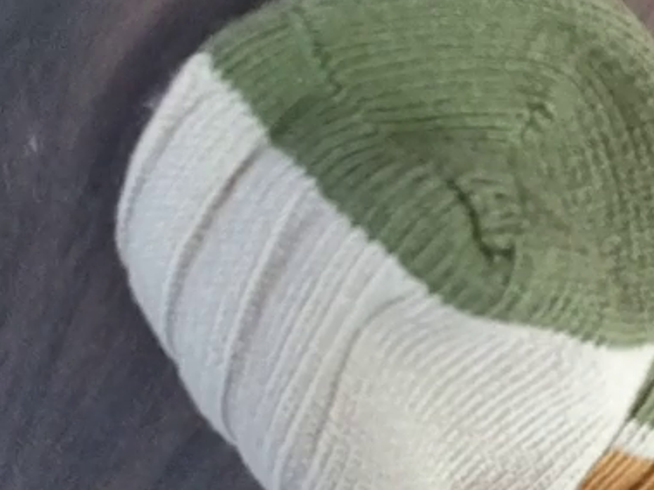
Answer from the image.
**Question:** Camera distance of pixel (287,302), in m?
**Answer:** 0.065 m

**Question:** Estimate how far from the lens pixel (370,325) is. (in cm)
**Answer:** 6.5 cm

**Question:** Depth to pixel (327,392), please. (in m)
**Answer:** 0.065 m

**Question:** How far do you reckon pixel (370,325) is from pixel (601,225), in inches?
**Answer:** 1.3 in

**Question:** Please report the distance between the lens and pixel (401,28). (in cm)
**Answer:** 6.6 cm

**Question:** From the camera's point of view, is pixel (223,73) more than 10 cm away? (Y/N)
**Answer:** N

